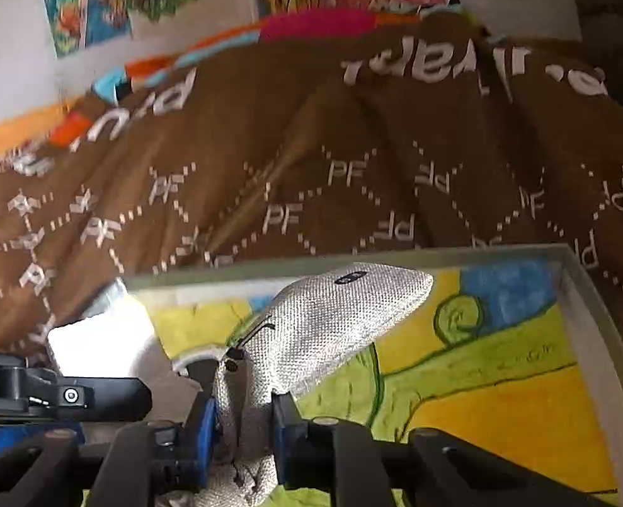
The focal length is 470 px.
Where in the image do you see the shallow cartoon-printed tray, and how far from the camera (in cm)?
(610, 357), 21.2 cm

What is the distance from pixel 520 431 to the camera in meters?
0.215

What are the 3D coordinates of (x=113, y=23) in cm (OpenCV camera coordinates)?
(-43.7, -54.8, 92.6)

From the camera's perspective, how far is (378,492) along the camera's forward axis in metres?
0.066

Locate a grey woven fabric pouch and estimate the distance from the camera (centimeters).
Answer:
(322,321), 15.0 centimeters

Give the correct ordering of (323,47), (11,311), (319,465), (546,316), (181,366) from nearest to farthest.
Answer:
(319,465), (546,316), (181,366), (11,311), (323,47)

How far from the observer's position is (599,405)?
20.7cm

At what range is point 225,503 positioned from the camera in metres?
0.118

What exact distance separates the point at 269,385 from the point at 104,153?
1.538 ft

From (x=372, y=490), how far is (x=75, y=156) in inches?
22.47

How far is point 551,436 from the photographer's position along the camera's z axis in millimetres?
206

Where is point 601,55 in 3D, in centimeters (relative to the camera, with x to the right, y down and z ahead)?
(38.6, -26.0, 48.3)

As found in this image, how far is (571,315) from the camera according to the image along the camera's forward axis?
0.262 m

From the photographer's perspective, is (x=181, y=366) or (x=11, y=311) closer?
(x=181, y=366)

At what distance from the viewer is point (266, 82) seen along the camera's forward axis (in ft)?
1.591

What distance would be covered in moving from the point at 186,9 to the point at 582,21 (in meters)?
0.765

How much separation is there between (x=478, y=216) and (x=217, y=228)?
212 mm

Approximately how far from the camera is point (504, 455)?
20.6 centimetres

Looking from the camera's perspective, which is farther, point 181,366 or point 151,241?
point 151,241
